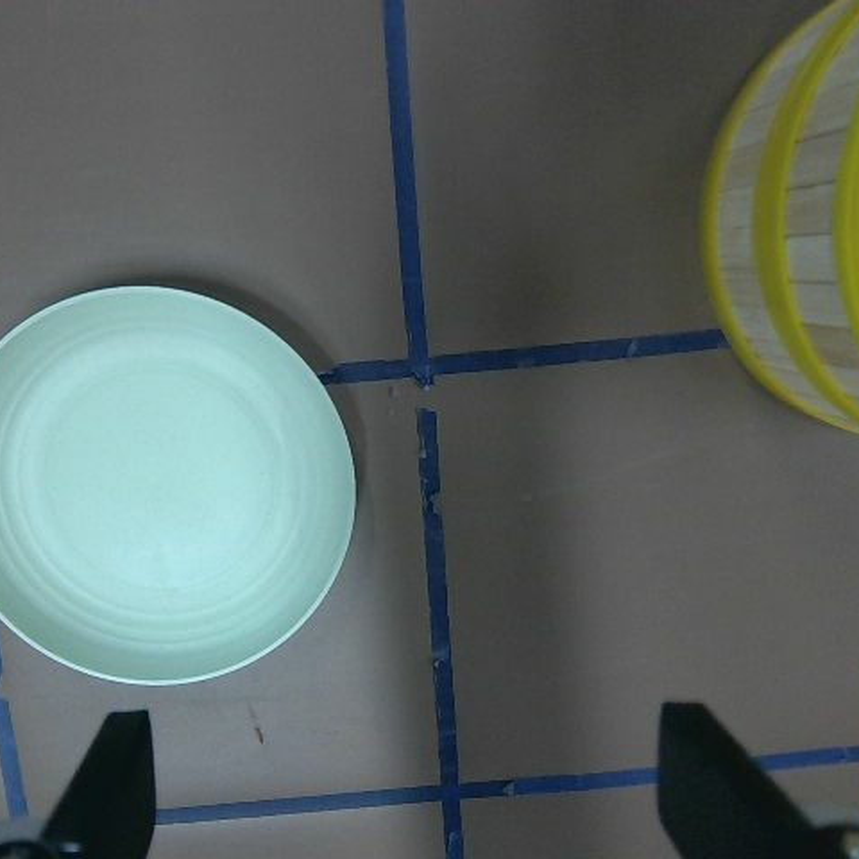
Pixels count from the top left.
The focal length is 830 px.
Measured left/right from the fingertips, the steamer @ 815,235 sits 167 mm right.
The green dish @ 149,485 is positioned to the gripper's left.
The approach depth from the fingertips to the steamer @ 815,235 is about 167 mm.
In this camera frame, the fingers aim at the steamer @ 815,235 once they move up.
